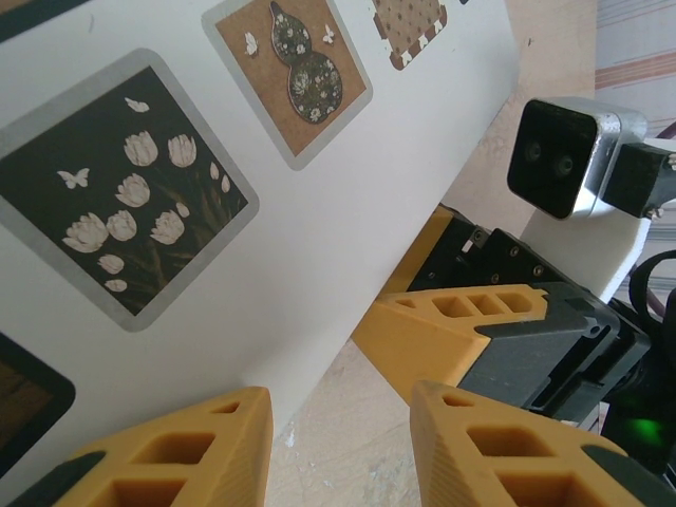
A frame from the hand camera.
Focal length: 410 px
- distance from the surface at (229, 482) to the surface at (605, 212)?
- roughly 6.4 in
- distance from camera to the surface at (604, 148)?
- roughly 5.7 in
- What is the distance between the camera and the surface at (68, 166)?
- roughly 2.6 in
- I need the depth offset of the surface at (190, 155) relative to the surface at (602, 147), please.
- roughly -2.6 in
